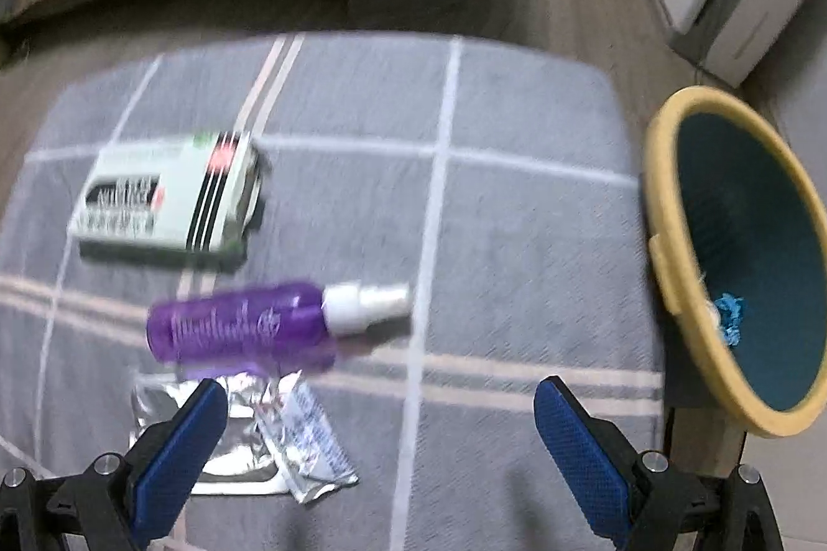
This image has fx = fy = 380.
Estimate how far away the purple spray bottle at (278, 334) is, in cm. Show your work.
True span: about 3.5 cm
Endpoints: (278, 284), (279, 362)
Span in pixels = sqrt((279 - 278)^2 + (362 - 284)^2) = 78 px
Depth = focal length * true span / span in pixels = 380 * 3.5 / 78 = 17.1 cm
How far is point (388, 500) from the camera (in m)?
0.157
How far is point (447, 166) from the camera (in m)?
0.206
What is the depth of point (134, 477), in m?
0.061
